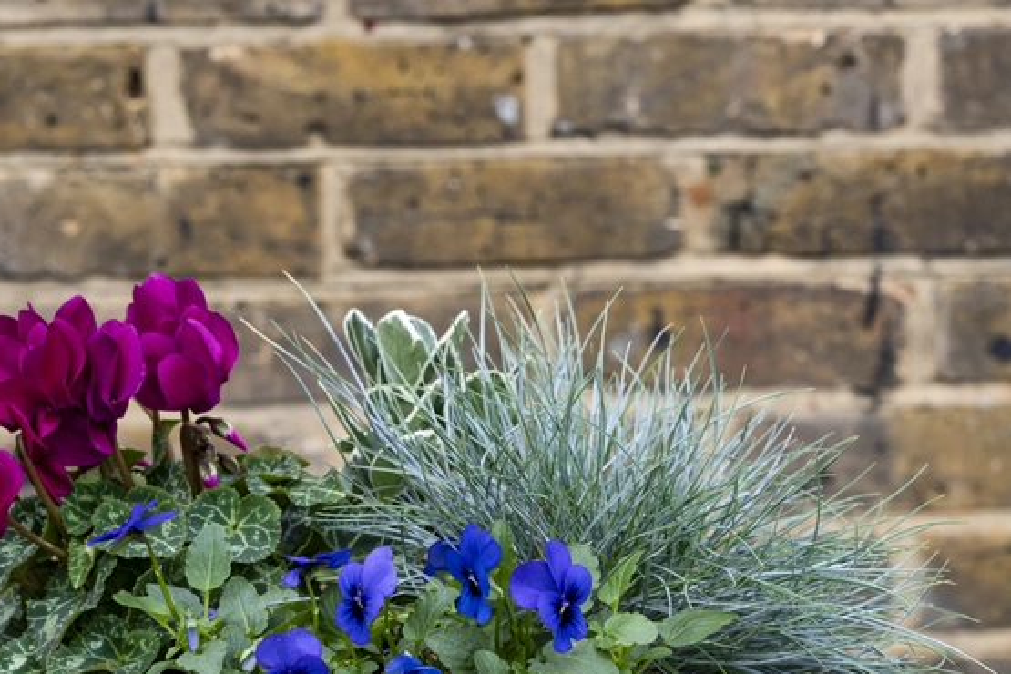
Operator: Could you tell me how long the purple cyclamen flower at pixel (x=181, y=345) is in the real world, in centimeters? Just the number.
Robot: 6
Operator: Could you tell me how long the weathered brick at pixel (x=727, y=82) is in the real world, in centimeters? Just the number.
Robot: 23
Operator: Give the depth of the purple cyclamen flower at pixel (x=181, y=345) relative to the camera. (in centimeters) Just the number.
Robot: 102
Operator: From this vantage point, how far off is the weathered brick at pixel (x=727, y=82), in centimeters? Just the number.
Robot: 155
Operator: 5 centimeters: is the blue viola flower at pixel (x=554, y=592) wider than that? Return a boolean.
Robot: false
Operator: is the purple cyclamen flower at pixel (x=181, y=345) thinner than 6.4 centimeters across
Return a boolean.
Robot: true
